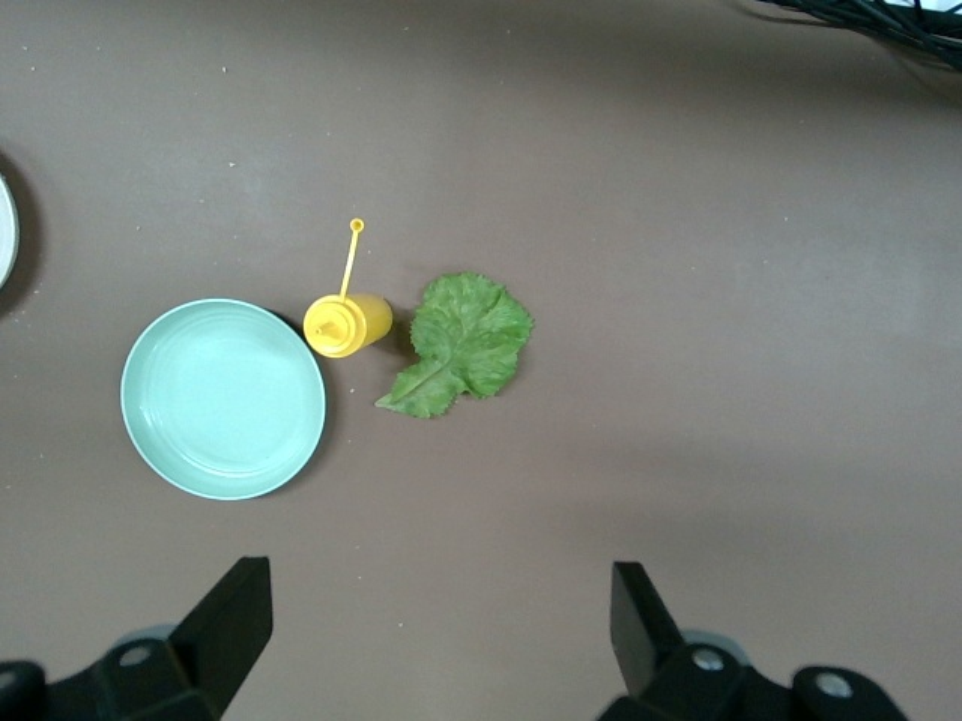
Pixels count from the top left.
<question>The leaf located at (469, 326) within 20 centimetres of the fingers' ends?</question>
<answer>No.</answer>
